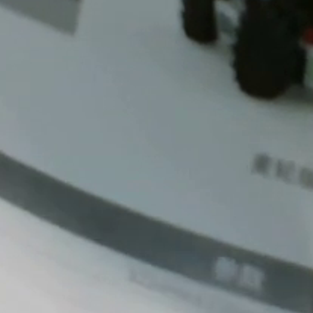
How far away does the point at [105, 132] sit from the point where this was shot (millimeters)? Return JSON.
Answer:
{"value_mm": 132}
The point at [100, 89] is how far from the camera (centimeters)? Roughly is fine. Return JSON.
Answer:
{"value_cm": 13}
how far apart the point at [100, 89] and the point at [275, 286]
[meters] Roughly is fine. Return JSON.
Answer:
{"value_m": 0.04}
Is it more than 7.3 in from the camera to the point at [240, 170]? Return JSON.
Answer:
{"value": false}
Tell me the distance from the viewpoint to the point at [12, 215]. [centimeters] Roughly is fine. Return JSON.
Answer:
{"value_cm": 15}
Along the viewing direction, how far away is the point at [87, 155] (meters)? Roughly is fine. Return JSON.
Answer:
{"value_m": 0.13}
